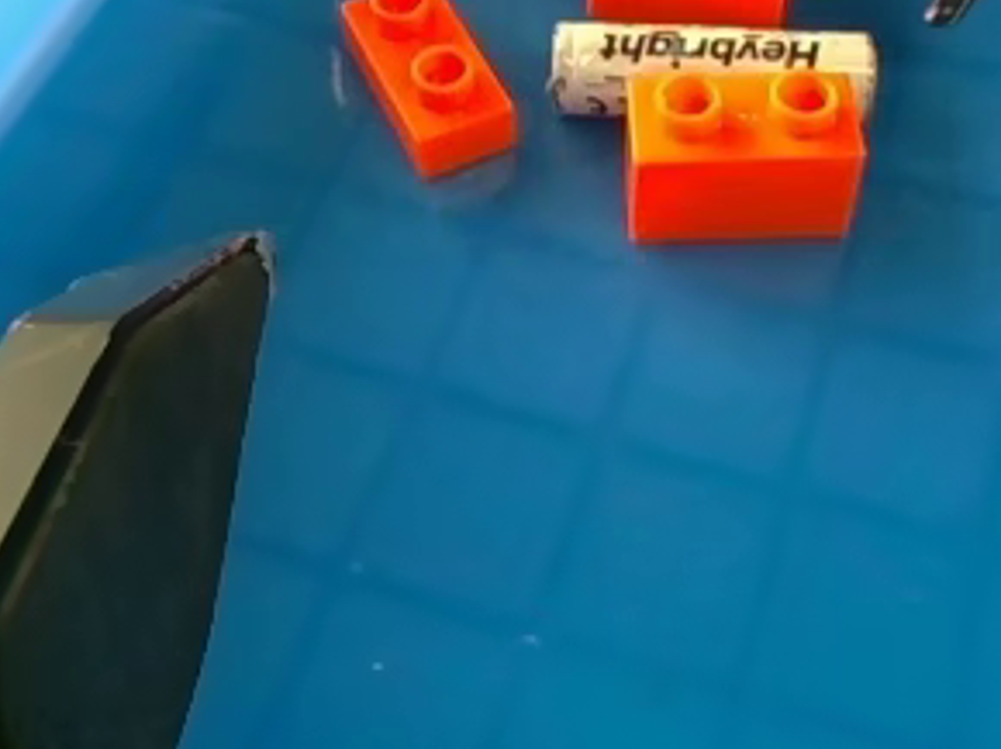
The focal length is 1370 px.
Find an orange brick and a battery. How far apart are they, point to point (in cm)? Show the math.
Orange brick: at (443, 98), depth ≈ 19.0 cm
Battery: at (595, 53), depth ≈ 19.3 cm
Gap in the image plane ≈ 2.2 cm
Depth gap = 19.3 − 19.0 = 0.3 cm
Distance = √(gap in the image plane² + depth gap²) = √(2.2² + 0.3²) = 2.2 cm
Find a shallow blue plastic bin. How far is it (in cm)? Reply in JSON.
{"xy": [695, 605], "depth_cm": 15.9}
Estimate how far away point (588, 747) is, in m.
0.149
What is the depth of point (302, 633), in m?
0.156
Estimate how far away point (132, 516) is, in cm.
7.5
